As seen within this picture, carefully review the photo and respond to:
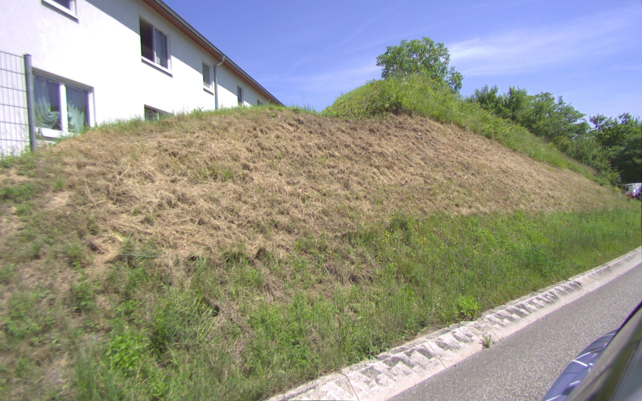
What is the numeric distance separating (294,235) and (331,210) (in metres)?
0.88

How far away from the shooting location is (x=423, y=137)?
9245 mm

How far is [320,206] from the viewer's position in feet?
16.1

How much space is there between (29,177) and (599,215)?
1585cm

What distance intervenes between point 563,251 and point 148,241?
7.20 meters

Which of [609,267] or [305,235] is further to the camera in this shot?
[609,267]

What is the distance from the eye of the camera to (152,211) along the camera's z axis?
359 cm

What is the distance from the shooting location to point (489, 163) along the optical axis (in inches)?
415

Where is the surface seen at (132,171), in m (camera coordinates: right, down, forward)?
(-2.20, -0.28, 3.96)

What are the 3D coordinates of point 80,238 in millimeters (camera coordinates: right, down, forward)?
(-2110, 356, 2969)

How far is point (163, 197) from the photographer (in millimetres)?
3771

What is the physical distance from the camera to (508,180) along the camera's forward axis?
10.1 meters

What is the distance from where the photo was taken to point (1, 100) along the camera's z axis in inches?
254

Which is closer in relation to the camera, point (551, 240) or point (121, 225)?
point (121, 225)

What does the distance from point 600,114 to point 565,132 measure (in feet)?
111

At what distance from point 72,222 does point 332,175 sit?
375 cm

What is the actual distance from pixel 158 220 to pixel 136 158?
1.20m

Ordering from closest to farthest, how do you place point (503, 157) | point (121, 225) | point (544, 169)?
point (121, 225) < point (503, 157) < point (544, 169)

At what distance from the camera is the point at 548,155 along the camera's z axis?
1985 centimetres

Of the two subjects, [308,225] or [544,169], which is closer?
[308,225]

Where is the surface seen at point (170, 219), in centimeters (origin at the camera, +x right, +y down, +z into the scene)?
(-157, 23, 356)

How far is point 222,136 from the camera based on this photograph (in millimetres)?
5445

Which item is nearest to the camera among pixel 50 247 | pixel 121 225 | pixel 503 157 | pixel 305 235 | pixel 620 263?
pixel 50 247
